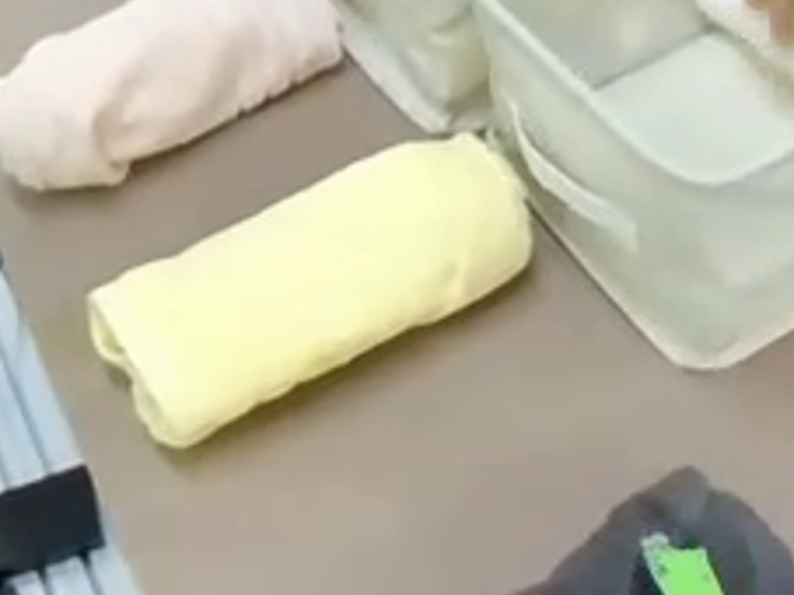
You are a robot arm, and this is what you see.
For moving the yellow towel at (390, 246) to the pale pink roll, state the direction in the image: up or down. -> Up.
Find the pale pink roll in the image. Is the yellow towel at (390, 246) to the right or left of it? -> Right.
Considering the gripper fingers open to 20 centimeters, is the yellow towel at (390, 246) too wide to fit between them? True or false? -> False.
